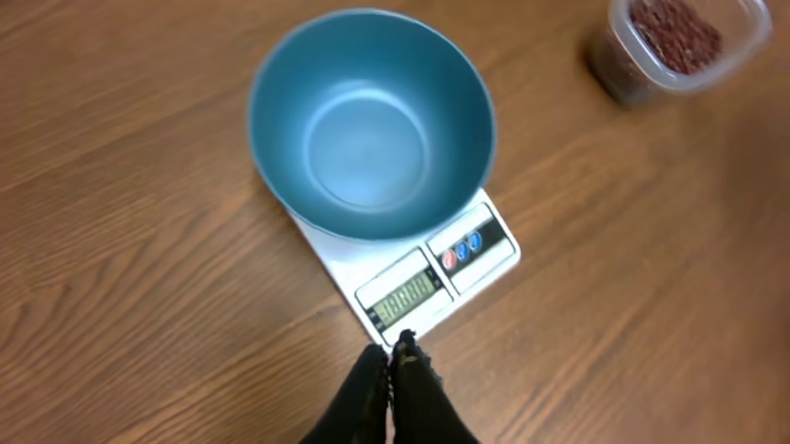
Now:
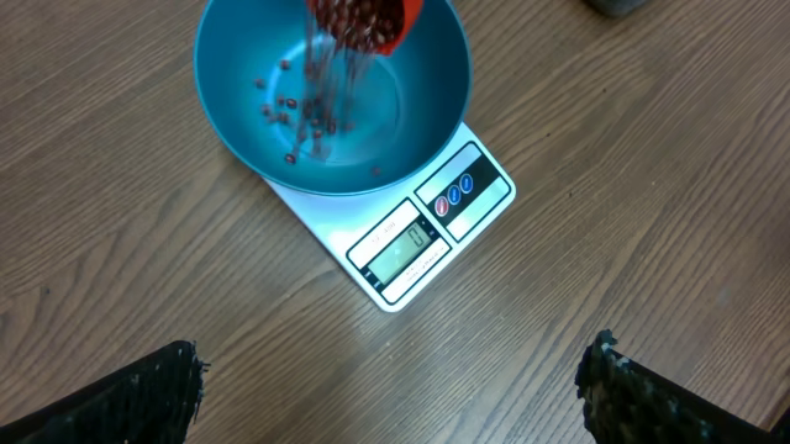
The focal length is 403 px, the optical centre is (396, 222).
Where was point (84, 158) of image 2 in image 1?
[126, 169]
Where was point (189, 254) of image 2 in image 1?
[207, 272]
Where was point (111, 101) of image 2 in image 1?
[160, 121]
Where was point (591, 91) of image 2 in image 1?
[599, 170]
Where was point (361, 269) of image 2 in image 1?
[366, 309]
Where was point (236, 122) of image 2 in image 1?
[275, 159]
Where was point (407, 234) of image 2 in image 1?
[414, 282]
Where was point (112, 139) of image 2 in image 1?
[154, 155]
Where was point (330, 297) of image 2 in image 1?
[332, 331]
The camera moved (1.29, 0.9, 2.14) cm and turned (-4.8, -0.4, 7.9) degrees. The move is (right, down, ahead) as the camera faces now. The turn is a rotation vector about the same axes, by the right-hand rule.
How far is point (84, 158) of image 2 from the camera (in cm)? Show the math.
Same point in image 1: (126, 169)
Lens distortion: small
Without the rotation = (126, 169) rotated by (4.8, 0.4, -7.9) degrees = (120, 173)
Disparity in x = 120 - 84 = 36 px
Pixels from centre = 120 - 396 = -276 px
Depth = (focal length * move right - pixels from centre * move ahead) / disparity = (403 * 1.29 - (-276) * 2.14) / 36 = (519.87 - (-590.64)) / 36 = 1110.51 / 36 = 30.8 cm
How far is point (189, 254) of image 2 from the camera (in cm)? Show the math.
Same point in image 1: (207, 272)
Lens distortion: small
Without the rotation = (207, 272) rotated by (4.8, 0.4, -7.9) degrees = (218, 263)
Disparity in x = 218 - 189 = 29 px
Pixels from centre = 218 - 396 = -178 px
Depth = (focal length * move right - pixels from centre * move ahead) / disparity = (403 * 1.29 - (-178) * 2.14) / 29 = (519.87 - (-380.92)) / 29 = 900.79 / 29 = 31.1 cm
